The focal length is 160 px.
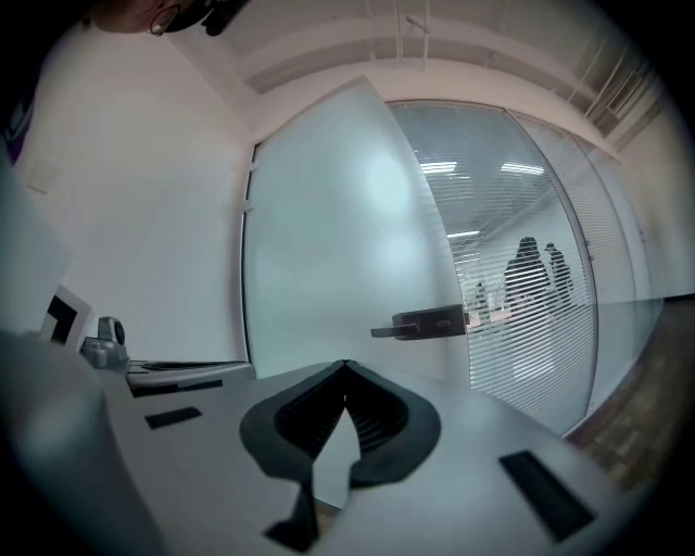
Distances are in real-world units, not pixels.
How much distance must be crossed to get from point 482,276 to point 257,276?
1.00m

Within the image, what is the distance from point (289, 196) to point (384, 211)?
1.595 feet

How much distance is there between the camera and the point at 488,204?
1.893 ft

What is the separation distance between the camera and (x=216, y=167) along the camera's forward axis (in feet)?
2.21

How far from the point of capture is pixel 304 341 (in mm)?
636

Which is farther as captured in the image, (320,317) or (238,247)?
(238,247)

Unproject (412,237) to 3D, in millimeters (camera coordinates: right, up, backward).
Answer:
(249, 158, -592)

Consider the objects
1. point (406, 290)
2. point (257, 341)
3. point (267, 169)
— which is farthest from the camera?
point (267, 169)

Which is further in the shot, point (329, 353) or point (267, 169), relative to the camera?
point (267, 169)

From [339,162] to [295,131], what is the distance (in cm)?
50.4

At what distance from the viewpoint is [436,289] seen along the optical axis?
0.55 meters

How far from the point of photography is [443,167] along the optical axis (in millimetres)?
640

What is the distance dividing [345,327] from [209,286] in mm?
650

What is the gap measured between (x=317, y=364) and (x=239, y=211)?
3.048ft

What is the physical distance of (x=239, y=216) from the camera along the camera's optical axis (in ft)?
2.69

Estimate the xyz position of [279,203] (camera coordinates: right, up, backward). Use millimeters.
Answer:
(-347, 386, -763)

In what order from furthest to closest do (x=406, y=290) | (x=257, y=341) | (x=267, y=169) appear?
(x=267, y=169) > (x=257, y=341) > (x=406, y=290)

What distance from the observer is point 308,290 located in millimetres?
660

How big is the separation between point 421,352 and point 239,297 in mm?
860

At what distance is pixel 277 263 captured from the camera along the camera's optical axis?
0.72 metres

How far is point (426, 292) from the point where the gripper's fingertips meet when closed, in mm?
536

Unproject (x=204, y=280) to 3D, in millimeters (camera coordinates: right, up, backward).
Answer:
(-645, -10, -603)

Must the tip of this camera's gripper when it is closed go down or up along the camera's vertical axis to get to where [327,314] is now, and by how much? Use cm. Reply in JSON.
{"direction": "down", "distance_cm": 8.8}

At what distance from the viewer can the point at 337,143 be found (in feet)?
2.37

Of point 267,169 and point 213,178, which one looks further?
point 267,169

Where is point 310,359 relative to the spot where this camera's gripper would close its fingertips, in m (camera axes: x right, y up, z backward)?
(-0.146, -0.283, -0.518)

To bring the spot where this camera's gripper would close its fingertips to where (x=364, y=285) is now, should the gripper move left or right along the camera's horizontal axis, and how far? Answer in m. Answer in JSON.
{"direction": "right", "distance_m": 0.073}
